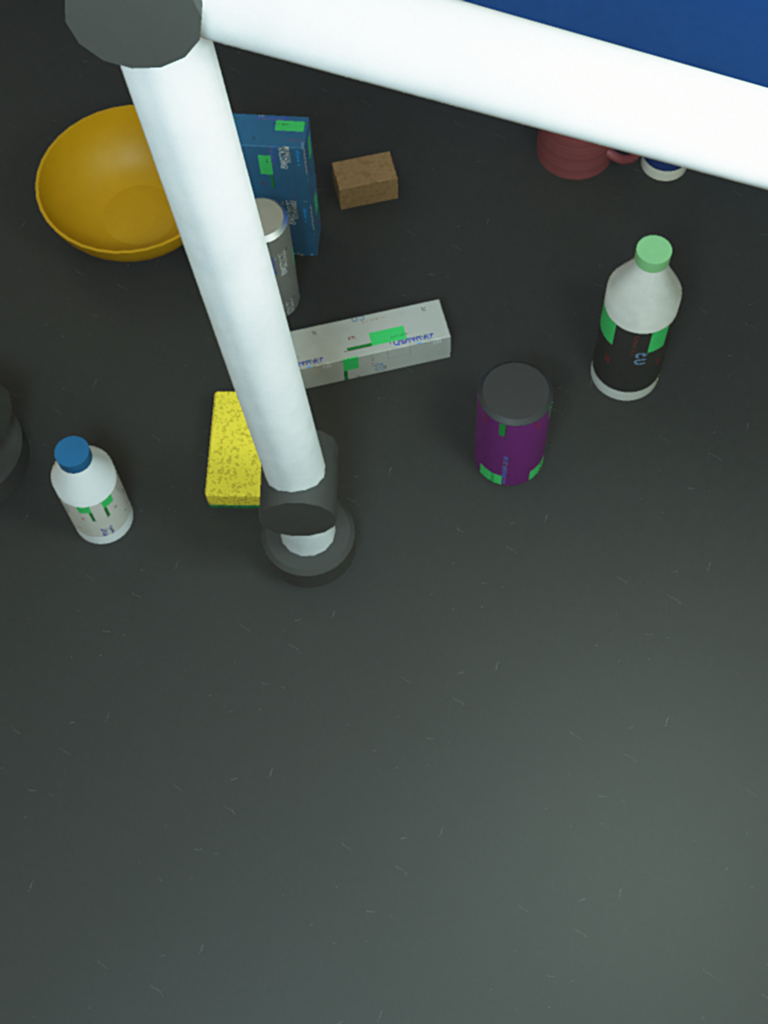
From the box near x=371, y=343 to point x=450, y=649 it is 1 foot.
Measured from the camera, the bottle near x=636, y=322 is 4 feet away.
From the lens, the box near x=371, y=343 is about 4 feet away.
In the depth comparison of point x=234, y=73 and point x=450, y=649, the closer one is point x=450, y=649.
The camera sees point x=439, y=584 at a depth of 4 feet.
